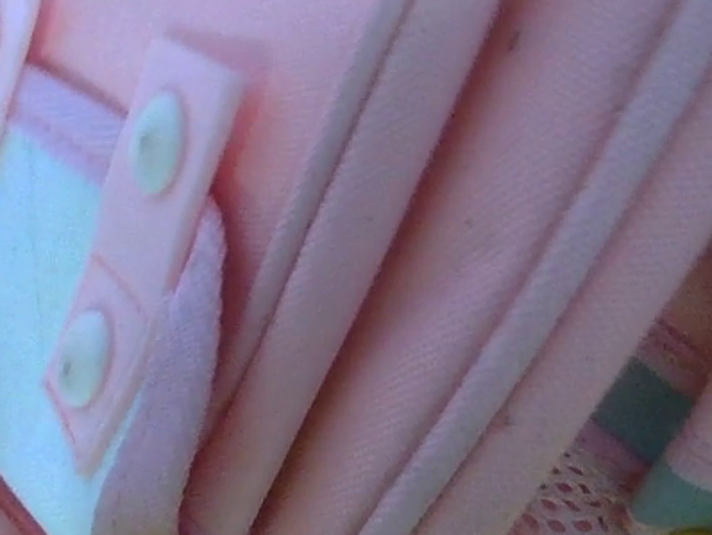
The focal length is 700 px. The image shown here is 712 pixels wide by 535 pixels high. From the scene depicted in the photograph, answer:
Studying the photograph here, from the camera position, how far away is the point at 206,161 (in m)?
0.091

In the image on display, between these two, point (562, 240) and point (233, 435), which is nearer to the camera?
point (562, 240)

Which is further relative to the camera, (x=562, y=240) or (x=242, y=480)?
(x=242, y=480)

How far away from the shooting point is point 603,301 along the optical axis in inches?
2.87

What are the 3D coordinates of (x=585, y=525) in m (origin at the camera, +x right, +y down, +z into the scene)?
(0.031, 0.035, 0.091)

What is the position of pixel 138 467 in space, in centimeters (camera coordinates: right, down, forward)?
(-2.9, 2.7, 9.4)

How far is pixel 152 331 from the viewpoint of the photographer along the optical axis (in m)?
0.096

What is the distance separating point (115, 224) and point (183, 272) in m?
0.016

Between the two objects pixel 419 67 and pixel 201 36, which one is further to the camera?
pixel 201 36

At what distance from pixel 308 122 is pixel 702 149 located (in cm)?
4.4

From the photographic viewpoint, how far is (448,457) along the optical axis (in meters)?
0.080

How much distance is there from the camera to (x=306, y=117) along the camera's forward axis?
85mm

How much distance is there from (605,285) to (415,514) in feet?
0.117

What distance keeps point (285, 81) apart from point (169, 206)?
2.3 centimetres

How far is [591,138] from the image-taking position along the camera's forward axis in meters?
0.071

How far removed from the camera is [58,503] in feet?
0.372

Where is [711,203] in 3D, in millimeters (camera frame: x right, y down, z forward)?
(36, -7, 68)

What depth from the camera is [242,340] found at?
0.305ft

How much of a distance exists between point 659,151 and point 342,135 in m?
0.035

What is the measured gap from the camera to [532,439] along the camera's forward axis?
78 millimetres
